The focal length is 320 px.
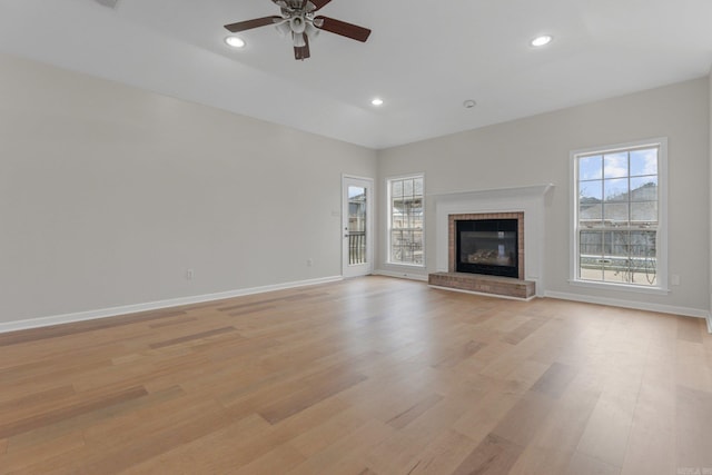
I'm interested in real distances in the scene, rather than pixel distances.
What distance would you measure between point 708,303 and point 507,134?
3.28 m

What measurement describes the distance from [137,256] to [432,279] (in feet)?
14.6

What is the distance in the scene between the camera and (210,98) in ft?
14.6

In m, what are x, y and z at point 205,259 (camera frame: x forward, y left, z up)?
(4.61, 2.17, -0.32)

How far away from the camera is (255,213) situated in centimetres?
514

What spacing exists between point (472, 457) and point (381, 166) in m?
6.24

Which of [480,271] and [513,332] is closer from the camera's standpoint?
[513,332]

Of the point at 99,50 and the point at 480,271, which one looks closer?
the point at 99,50

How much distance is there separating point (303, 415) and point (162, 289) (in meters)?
3.34

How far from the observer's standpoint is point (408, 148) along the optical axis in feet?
21.7

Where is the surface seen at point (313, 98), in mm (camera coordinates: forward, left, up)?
(4930, 661, 2145)

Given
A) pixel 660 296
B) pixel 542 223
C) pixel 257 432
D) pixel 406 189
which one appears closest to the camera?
pixel 257 432

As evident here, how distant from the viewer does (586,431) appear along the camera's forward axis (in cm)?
165

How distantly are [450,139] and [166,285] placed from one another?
5.23 m

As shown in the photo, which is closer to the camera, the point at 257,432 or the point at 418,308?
the point at 257,432

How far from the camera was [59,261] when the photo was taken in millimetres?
3504

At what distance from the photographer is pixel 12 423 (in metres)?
1.74

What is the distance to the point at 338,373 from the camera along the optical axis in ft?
7.62

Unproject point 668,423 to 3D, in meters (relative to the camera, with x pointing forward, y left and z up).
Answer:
(1.71, -1.67, -1.00)

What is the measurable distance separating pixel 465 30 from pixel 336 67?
61.5 inches

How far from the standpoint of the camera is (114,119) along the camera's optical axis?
3.83 meters

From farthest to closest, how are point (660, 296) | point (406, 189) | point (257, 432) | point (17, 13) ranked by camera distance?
1. point (406, 189)
2. point (660, 296)
3. point (17, 13)
4. point (257, 432)

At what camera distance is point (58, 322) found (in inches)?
137
